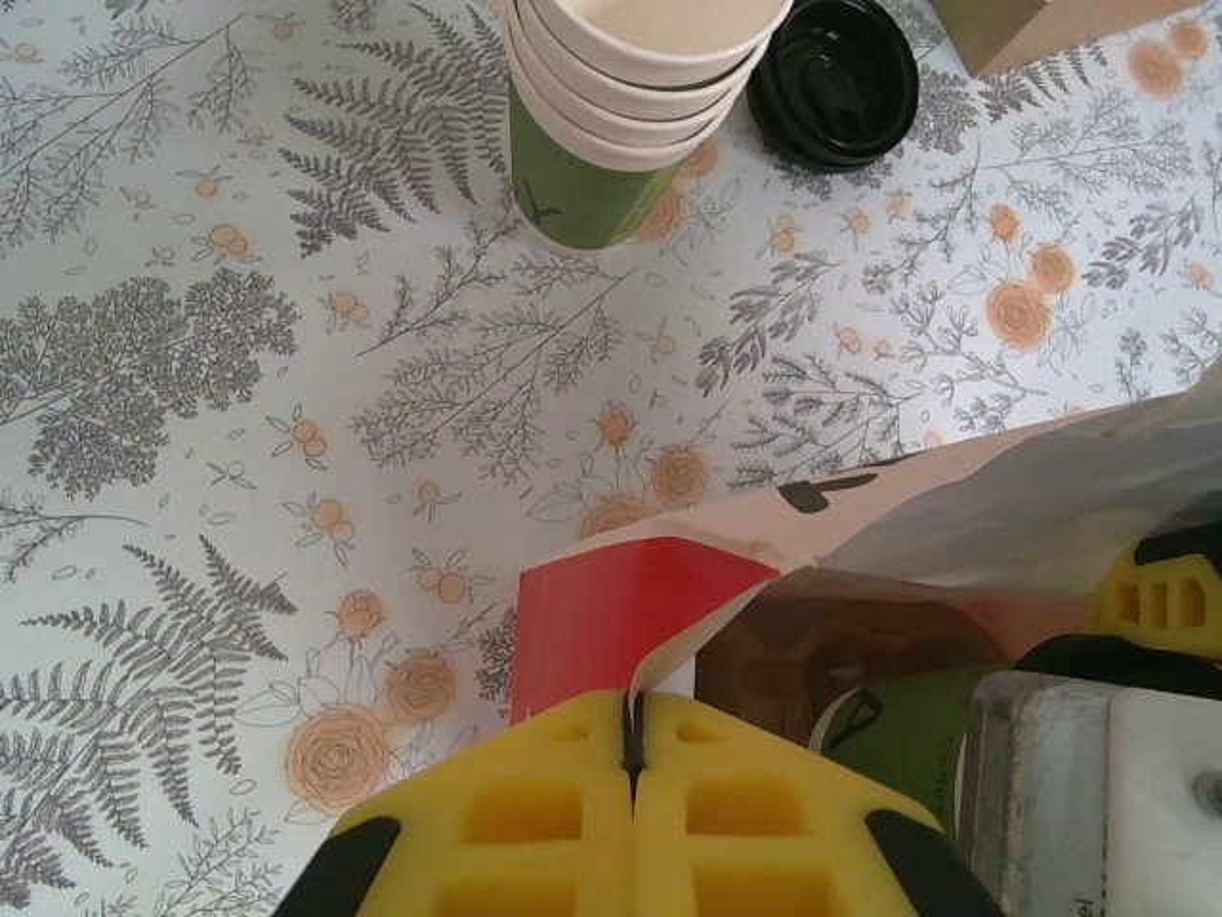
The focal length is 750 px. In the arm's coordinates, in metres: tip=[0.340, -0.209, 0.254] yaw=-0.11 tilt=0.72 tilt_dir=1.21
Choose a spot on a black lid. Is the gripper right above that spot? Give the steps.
Black lid: pixel (833, 90)
Spot straight below the gripper: (514, 672)
Error right in the image: about 0.161 m
Error up in the image: about 0.292 m
Image right, in the arm's axes = (cos(yaw), sin(yaw)) = (cos(-0.11), sin(-0.11)) = (0.994, -0.110)
Image up, in the arm's axes = (-sin(yaw), cos(yaw)) = (0.110, 0.994)
Move = error right * image right + error up * image up = 0.161 * (0.994, -0.110) + 0.292 * (0.110, 0.994) = (0.192, 0.273) m
Goal = tip + move = (0.340, -0.209) + (0.192, 0.273) = (0.532, 0.064) m
Distance to move = sqrt(0.192^2 + 0.273^2) = 0.334 m
Lined up (within 0.02 m)? 0.334 >= 0.02, so no
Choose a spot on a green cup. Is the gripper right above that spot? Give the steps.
Green cup: pixel (587, 190)
Spot straight below the gripper: (514, 672)
Error right in the image: about 0.021 m
Error up in the image: about 0.182 m
Image right, in the arm's axes = (cos(yaw), sin(yaw)) = (cos(-0.11), sin(-0.11)) = (0.994, -0.110)
Image up, in the arm's axes = (-sin(yaw), cos(yaw)) = (0.110, 0.994)
Move = error right * image right + error up * image up = 0.021 * (0.994, -0.110) + 0.182 * (0.110, 0.994) = (0.041, 0.179) m
Goal = tip + move = (0.340, -0.209) + (0.041, 0.179) = (0.381, -0.030) m
Distance to move = sqrt(0.041^2 + 0.179^2) = 0.184 m
Lined up (within 0.02 m)? 0.184 >= 0.02, so no
